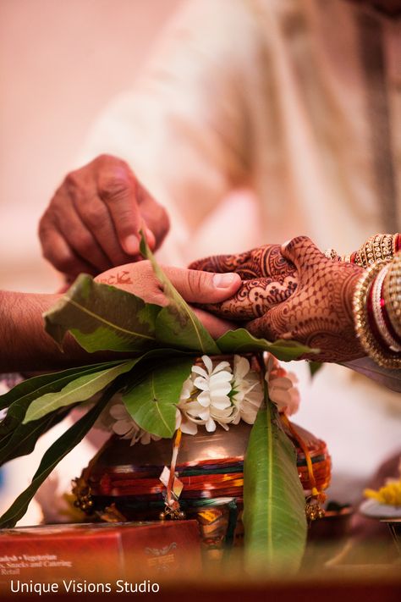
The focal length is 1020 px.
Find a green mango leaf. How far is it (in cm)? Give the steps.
Pixel: (271, 500)
Opposite edges: (268, 400), (275, 575)
Apparent size = √((275 - 268)² + (575 - 400)²) = 175 px
Actual size ≈ 10.4 cm
Depth = focal length · actual size / apparent size = 1020 · 10.4 / 175 = 60.6 cm
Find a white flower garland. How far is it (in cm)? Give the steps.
Pixel: (214, 399)
Opposite edges: (97, 426), (295, 378)
Apparent size = √((295 - 97)² + (426 - 378)²) = 204 px
Actual size ≈ 13.4 cm
Depth = focal length · actual size / apparent size = 1020 · 13.4 / 204 = 67.0 cm
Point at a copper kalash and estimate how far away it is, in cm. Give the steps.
Pixel: (197, 476)
Opposite edges: (73, 491), (329, 471)
Apparent size = √((329 - 73)² + (491 - 471)²) = 257 px
Actual size ≈ 16.9 cm
Depth = focal length · actual size / apparent size = 1020 · 16.9 / 257 = 67.1 cm
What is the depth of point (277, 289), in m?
0.675
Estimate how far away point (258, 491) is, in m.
0.612
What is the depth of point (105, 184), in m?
0.888
